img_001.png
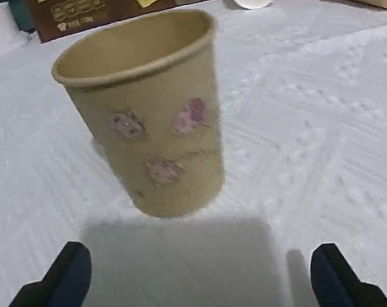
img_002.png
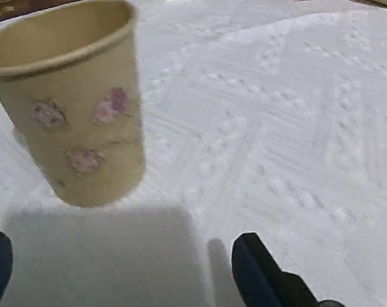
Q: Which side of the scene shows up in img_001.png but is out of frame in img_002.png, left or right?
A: left
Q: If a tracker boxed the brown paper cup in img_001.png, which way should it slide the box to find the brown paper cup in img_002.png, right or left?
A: left
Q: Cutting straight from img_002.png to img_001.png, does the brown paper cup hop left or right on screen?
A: right
